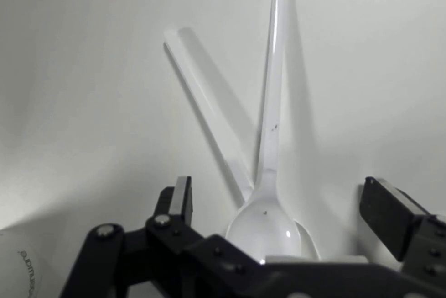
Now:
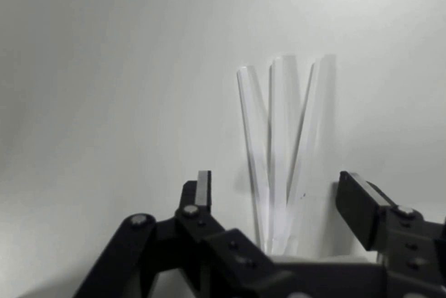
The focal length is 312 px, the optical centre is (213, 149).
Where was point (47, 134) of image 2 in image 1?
[23, 75]
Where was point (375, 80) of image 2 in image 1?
[349, 22]
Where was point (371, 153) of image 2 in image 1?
[338, 101]
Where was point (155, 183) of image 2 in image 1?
[125, 126]
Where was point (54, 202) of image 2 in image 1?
[32, 143]
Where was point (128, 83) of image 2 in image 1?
[99, 24]
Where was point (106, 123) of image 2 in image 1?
[79, 65]
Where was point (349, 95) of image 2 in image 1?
[321, 39]
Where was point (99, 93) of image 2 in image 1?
[71, 35]
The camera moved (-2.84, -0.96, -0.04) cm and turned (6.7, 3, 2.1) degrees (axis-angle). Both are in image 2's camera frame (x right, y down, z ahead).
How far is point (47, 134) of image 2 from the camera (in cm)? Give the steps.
In image 1: (23, 75)
Lens distortion: small
Corrected for the turn = (23, 75) rotated by (-6.7, -3, -2.1) degrees = (2, 118)
Disparity in x = 2 - 47 = -45 px
Pixels from centre = 2 - 213 = -211 px
Depth = (focal length * move right - pixels from centre * move ahead) / disparity = (312 * (-2.84) - (-211) * (-0.04)) / (-45) = (-886.08 - 8.44) / (-45) = -894.52 / (-45) = 19.9 cm
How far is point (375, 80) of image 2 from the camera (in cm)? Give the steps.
In image 1: (349, 22)
Lens distortion: small
Corrected for the turn = (349, 22) rotated by (-6.7, -3, -2.1) degrees = (321, 61)
Disparity in x = 321 - 375 = -54 px
Pixels from centre = 321 - 213 = 108 px
Depth = (focal length * move right - pixels from centre * move ahead) / disparity = (312 * (-2.84) - 108 * (-0.04)) / (-54) = (-886.08 - (-4.32)) / (-54) = -881.76 / (-54) = 16.3 cm
